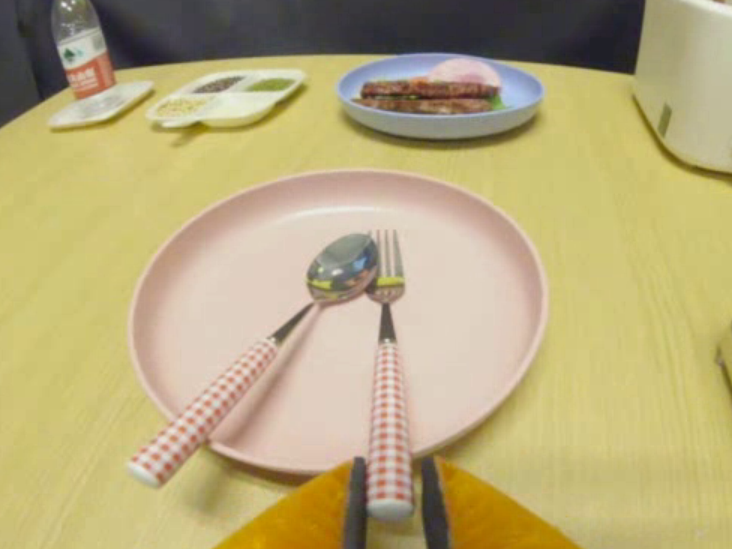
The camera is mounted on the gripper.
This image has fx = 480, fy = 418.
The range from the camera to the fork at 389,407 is 16.9 cm.
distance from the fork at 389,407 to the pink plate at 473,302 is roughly 8.8 cm
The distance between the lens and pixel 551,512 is 14.6 cm.
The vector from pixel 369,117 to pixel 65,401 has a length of 32.8 cm.
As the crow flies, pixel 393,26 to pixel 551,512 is 75.7 cm.
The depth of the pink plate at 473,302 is 23.4 cm.
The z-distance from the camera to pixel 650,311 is 22.6 cm.
